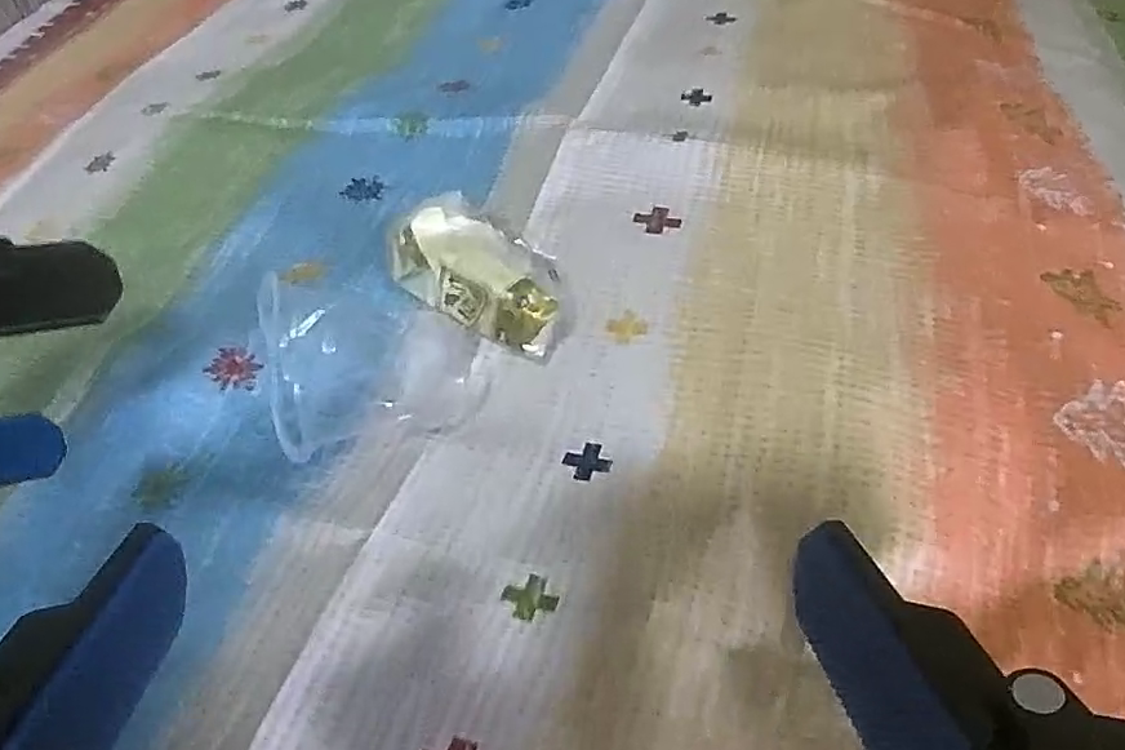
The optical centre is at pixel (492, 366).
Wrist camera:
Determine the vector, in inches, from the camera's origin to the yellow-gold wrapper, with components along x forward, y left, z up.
(11.5, 0.0, 0.6)
